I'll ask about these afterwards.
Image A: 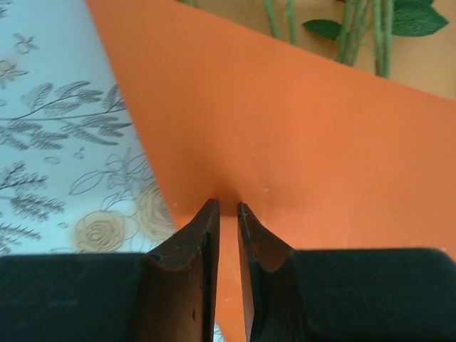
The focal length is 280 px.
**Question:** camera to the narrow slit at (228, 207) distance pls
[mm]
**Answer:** 169

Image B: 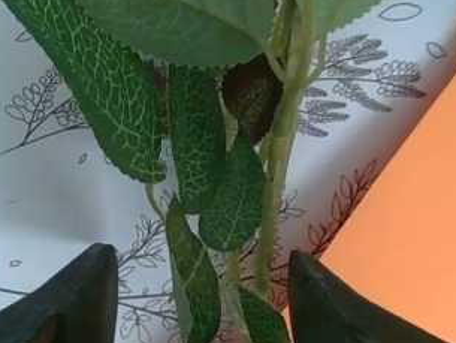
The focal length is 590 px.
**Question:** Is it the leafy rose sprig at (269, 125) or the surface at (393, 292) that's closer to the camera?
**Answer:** leafy rose sprig at (269, 125)

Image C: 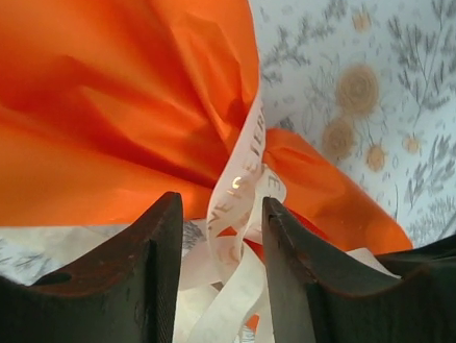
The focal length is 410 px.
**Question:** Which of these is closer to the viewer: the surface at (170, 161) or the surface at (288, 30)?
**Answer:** surface at (170, 161)

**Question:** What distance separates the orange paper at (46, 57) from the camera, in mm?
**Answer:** 192

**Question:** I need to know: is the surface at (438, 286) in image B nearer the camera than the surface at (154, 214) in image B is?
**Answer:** nope

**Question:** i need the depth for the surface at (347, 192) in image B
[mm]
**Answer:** 167

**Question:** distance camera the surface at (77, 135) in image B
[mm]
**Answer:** 145

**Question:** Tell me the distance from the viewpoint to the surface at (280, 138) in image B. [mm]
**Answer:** 133

